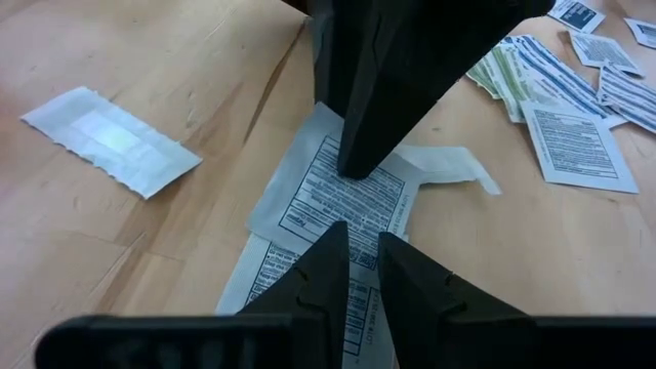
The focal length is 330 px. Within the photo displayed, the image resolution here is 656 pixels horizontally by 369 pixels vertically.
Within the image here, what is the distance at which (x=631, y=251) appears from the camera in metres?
0.134

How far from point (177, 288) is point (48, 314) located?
31 millimetres

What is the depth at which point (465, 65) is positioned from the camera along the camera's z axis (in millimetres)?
105

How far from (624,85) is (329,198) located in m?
0.231

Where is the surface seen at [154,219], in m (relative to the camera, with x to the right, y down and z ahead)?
(-0.056, 0.010, 0.104)

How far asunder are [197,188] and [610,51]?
30.1cm

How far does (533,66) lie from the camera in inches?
8.17

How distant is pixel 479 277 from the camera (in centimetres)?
11.4

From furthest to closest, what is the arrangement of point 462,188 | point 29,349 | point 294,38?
point 294,38 → point 462,188 → point 29,349

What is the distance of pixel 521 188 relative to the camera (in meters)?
0.143

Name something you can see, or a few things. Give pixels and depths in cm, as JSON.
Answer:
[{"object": "plain white oblong packet", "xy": [108, 138], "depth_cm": 11.8}]

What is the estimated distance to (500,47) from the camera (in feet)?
0.667

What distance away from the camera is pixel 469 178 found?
14.0 centimetres

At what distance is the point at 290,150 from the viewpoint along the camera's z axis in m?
0.122

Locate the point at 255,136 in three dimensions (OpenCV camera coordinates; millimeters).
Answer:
(-30, -20, 132)

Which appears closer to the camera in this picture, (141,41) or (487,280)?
(487,280)

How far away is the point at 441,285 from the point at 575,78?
0.698 ft

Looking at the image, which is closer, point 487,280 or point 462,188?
point 487,280
